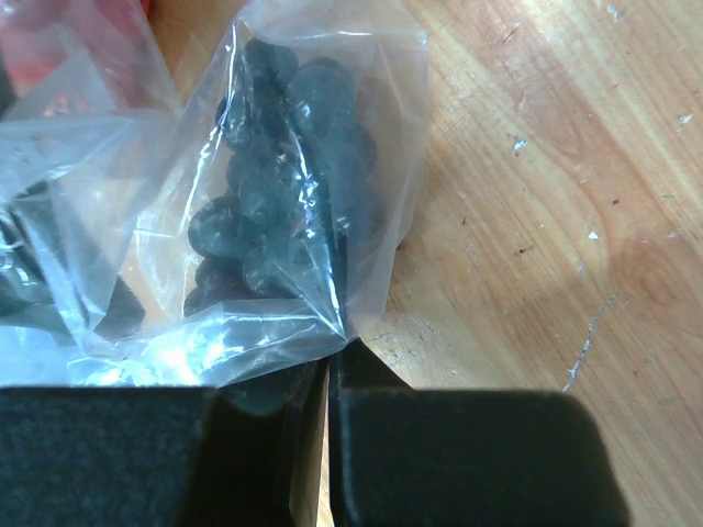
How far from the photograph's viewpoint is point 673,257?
0.322 feet

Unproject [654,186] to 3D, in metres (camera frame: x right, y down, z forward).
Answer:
(0.070, -0.017, 0.096)

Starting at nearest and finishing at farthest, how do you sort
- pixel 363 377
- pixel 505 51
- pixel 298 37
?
pixel 363 377
pixel 505 51
pixel 298 37

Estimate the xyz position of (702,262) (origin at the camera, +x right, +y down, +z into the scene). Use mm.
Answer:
(80, 1, 96)

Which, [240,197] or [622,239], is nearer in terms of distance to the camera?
[622,239]

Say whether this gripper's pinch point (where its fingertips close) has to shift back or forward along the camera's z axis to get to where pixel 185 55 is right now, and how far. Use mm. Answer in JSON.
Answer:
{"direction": "forward", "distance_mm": 22}

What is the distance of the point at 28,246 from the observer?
4.70 inches

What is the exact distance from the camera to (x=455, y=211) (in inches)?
4.95

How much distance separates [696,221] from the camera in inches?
3.69

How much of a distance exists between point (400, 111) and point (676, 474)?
0.123 metres

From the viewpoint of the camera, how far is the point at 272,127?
0.402 feet

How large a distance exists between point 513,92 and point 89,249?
130mm

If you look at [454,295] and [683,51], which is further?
[454,295]

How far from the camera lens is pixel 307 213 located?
11.7 centimetres

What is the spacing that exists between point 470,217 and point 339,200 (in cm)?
3.8

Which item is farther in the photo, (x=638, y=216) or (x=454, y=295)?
(x=454, y=295)

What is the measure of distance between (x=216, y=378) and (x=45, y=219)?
0.070m

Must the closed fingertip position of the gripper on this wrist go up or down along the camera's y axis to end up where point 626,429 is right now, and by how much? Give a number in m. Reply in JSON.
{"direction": "down", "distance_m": 0.027}

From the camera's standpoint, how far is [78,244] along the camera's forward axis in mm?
130

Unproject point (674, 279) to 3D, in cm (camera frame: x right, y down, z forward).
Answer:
(7.7, 0.4, 9.9)

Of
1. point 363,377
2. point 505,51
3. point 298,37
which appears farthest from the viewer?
point 298,37

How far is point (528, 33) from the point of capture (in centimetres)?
10.1

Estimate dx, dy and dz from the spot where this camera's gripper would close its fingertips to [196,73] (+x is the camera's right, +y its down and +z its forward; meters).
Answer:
(-0.055, -0.095, 0.021)

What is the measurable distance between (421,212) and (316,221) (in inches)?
1.38

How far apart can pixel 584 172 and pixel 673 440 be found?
0.242 feet

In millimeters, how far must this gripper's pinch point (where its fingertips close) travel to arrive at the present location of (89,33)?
143

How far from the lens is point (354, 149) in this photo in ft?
0.397
